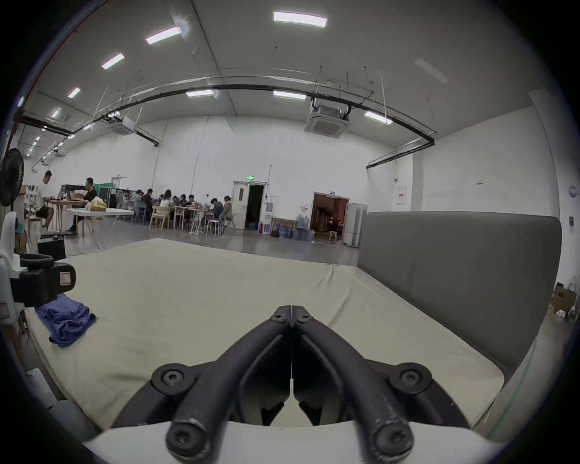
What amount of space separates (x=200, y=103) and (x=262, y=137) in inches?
131.65

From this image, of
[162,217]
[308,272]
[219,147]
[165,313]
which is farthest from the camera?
[219,147]

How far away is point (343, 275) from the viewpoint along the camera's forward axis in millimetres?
1194

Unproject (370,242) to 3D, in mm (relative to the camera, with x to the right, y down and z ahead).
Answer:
(659, 84, 1316)

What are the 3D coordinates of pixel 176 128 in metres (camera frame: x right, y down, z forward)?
(-5.671, -5.197, 6.353)

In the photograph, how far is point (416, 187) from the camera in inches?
249.39

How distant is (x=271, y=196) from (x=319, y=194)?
2.105 meters

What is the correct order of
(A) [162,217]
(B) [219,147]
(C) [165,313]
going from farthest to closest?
(B) [219,147]
(A) [162,217]
(C) [165,313]

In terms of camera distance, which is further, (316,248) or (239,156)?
(239,156)

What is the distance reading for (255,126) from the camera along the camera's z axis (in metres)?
6.749

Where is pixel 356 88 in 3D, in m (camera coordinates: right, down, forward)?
(2.036, -4.404, 3.810)

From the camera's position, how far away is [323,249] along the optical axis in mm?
5537

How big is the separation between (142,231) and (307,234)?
5699 mm

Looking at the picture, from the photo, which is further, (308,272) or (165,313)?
(308,272)

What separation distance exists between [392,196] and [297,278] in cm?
860.0

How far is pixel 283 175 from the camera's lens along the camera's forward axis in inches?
281.43

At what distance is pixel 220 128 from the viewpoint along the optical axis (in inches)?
260.26

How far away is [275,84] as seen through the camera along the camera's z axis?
4.270 m

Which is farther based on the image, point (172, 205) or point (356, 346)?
point (172, 205)

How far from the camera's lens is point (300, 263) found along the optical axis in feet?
4.574

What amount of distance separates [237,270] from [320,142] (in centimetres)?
763.9

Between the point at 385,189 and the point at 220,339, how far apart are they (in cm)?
903.5

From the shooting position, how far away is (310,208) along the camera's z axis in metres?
7.395
